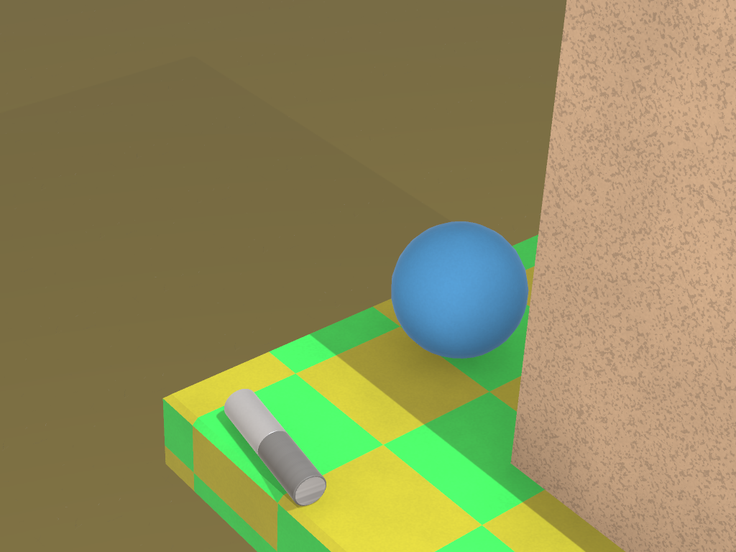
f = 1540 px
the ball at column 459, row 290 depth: 461 mm.
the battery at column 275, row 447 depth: 433 mm.
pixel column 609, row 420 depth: 406 mm.
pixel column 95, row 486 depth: 1790 mm.
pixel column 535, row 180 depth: 2425 mm.
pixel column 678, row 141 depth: 354 mm.
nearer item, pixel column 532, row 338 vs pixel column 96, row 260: Pixel column 532, row 338.
